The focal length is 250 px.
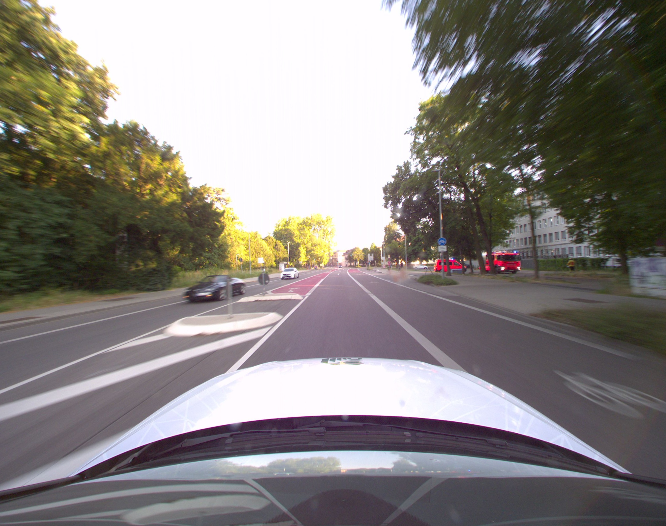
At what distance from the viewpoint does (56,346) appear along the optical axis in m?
5.67

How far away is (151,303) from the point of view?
13114 mm

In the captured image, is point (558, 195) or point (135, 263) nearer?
point (558, 195)

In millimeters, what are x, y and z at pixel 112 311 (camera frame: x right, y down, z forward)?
(-9600, 2082, 11189)

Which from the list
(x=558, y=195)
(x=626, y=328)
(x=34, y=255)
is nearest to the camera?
(x=626, y=328)

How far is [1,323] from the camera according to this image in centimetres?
879

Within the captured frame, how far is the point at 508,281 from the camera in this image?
17252 millimetres

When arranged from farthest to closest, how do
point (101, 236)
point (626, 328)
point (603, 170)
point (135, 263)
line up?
1. point (135, 263)
2. point (101, 236)
3. point (603, 170)
4. point (626, 328)

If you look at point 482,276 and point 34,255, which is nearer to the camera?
point 34,255

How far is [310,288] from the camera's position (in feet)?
56.5

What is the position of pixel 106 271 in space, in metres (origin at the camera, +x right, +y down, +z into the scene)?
(-18.47, 0.69, 20.96)

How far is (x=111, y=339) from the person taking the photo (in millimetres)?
6065

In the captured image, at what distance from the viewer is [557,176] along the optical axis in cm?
538

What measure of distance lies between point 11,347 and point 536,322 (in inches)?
492

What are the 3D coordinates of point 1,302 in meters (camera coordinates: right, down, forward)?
(-13.58, 1.61, 10.63)

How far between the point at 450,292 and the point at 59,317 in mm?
17522

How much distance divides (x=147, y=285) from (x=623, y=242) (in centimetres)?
3870

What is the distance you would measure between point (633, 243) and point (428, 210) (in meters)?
17.6

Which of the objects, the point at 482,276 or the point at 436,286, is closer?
the point at 436,286

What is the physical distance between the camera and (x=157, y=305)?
1234cm

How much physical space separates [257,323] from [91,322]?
21.6 feet

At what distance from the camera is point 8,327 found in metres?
8.18

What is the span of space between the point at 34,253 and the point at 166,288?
26.7 feet
